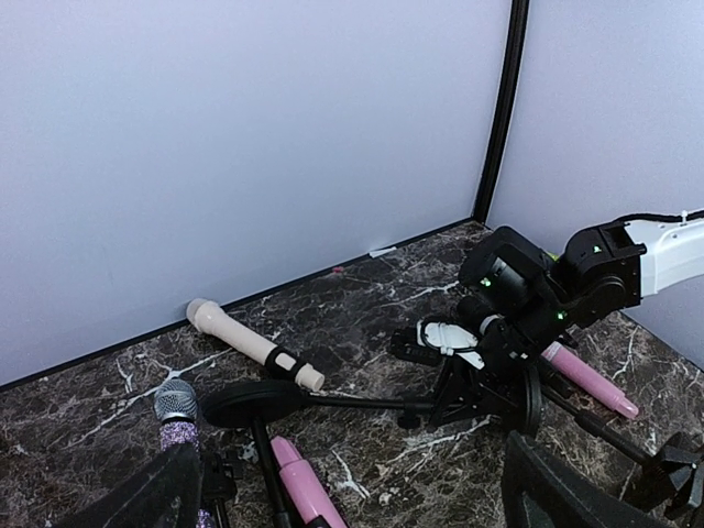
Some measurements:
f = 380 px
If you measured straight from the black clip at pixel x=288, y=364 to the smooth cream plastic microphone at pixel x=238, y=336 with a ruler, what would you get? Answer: Approximately 9.1 centimeters.
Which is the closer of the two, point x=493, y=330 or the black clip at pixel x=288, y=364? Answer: Point x=493, y=330.
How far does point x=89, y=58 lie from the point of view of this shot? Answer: Approximately 31.8 centimeters.
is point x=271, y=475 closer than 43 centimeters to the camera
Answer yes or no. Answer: Yes.
